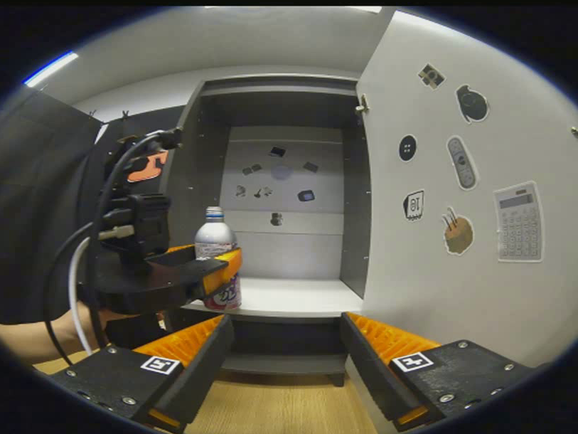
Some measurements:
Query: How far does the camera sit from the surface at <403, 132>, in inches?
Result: 10.6 inches
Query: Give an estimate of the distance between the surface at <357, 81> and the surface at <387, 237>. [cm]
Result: 46.3 centimeters
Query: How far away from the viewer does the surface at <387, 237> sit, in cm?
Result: 31.7 centimeters
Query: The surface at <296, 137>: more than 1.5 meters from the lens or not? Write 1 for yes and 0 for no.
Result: 0
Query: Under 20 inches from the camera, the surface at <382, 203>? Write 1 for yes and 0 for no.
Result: 1
